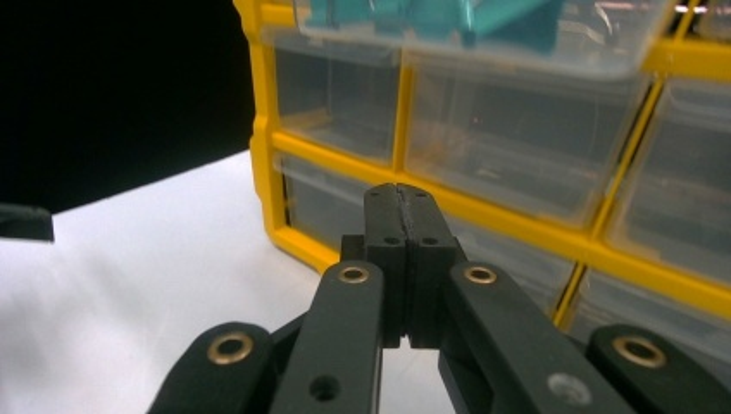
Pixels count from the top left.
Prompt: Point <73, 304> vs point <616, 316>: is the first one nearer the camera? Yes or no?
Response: no

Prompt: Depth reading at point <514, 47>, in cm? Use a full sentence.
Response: The estimated depth of point <514, 47> from the camera is 10.4 cm.

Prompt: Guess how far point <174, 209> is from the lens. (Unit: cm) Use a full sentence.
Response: From where the picture was taken, point <174, 209> is about 42.6 cm away.

